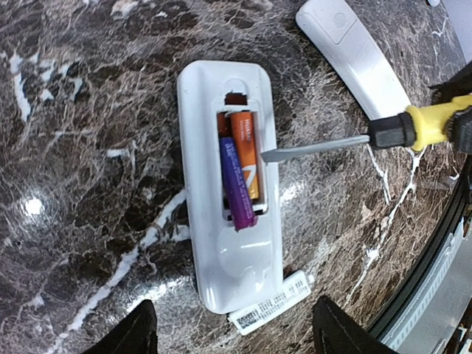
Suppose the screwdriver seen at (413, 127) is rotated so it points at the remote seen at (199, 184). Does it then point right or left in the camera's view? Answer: left
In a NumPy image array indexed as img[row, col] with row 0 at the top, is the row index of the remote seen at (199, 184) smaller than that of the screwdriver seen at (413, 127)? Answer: no
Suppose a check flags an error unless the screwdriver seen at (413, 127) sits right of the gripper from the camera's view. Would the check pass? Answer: yes
